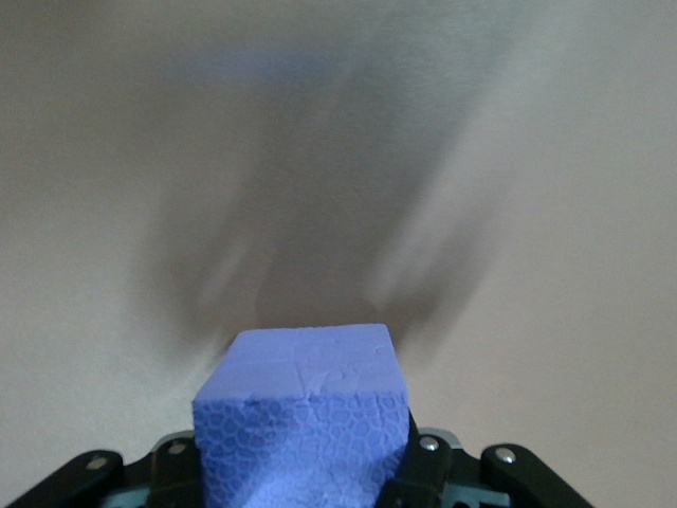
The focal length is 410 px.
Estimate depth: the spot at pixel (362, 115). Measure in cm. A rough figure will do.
17 cm

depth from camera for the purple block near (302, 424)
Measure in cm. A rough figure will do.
11 cm

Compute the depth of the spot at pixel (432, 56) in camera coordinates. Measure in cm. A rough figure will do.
17 cm

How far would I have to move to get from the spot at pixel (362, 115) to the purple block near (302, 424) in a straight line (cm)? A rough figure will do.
12 cm

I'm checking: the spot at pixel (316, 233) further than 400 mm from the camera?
nope

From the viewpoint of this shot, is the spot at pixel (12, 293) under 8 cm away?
nope

